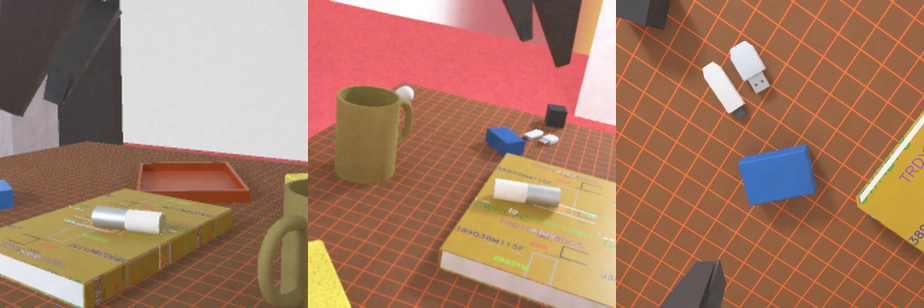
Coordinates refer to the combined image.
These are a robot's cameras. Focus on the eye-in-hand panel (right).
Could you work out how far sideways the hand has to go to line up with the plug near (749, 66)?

6.4 cm left

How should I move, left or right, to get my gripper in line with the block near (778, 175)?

left

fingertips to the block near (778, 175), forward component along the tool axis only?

12.2 cm

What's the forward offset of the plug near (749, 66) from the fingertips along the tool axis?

16.4 cm

